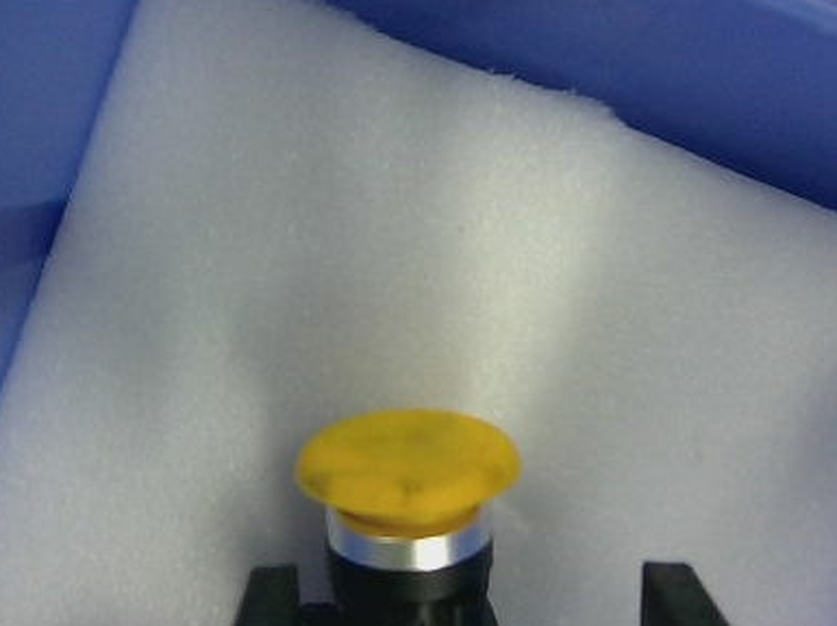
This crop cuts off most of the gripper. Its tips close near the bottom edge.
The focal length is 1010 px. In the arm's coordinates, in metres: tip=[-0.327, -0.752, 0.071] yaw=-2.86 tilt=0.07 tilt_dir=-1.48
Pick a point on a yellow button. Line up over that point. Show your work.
Yellow button: pixel (405, 477)
Going straight down, the gripper lands at: (462, 593)
Offset right in the picture: about -0.009 m
Offset up in the picture: about 0.019 m
Picture right, in the arm's axes = (cos(yaw), sin(yaw)) = (cos(-2.86), sin(-2.86)) = (-0.961, -0.278)
Picture up, in the arm's axes = (-sin(yaw), cos(yaw)) = (0.278, -0.961)
Move = offset right * picture right + offset up * picture up = -0.009 * (-0.961, -0.278) + 0.019 * (0.278, -0.961) = (0.014, -0.016) m
New position = tip + move = (-0.327, -0.752) + (0.014, -0.016) = (-0.313, -0.768) m
Length of the move = sqrt(0.014^2 + (-0.016)^2) = 0.021 m
Lined up to begin with (within 0.02 m)? 0.021 >= 0.02, so no
